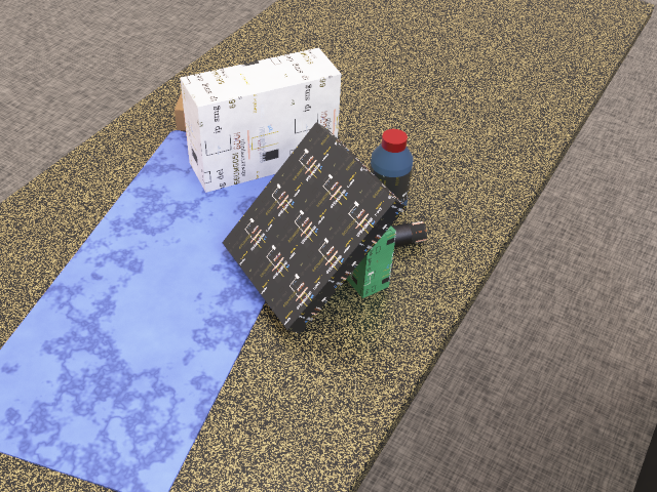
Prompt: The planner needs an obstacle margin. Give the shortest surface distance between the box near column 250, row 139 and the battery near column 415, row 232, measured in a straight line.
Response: about 16.0 centimetres

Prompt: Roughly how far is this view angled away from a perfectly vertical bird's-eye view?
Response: about 45°

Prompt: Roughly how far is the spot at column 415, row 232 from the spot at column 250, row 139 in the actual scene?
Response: about 23.5 centimetres

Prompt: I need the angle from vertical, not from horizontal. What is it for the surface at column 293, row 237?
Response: about 44°

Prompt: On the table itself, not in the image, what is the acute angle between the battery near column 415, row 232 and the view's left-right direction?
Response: about 17°

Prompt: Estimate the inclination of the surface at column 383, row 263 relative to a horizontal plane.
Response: about 90°

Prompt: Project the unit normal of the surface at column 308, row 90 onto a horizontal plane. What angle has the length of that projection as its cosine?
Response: about 0°

